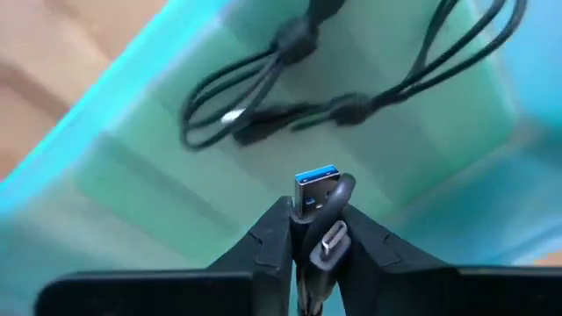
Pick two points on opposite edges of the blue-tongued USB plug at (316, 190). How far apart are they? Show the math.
True span ≈ 1.3 cm
Opposite edges: (295, 196), (336, 185)
Apparent span = √((336 - 295)² + (196 - 185)²) = 42 px
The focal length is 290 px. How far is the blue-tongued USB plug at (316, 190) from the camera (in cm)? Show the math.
Depth = focal length × true span / apparent span = 290 × 1.3 / 42 = 9.0 cm
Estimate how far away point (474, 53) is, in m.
0.158
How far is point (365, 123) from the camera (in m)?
0.173
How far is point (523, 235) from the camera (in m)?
0.152
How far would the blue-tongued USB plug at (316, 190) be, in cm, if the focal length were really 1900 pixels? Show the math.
Depth = focal length × true span / apparent span = 1900 × 1.3 / 42 = 58.8 cm
